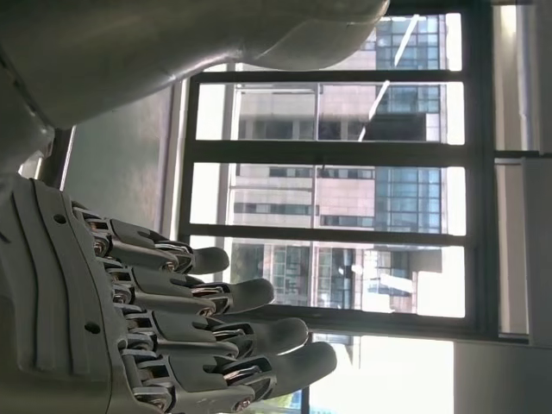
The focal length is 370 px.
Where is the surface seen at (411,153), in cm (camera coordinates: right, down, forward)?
(84.9, -33.8, 237.8)

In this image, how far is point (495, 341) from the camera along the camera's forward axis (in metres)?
2.123

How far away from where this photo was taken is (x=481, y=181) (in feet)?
7.462

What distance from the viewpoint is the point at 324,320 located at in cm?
236.9

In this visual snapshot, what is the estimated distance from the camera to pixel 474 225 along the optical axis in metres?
2.261

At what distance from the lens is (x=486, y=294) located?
86.31 inches

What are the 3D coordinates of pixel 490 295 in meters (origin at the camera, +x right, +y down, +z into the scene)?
(1.232, 0.510, 2.186)

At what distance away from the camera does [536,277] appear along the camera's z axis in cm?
205.8

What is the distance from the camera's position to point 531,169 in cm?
214.8

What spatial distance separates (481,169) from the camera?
2282 mm

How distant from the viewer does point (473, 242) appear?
7.400 ft

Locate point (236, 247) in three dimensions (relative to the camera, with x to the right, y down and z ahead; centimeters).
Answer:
(-27.2, 28.2, 254.5)

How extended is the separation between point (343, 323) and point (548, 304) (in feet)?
3.566
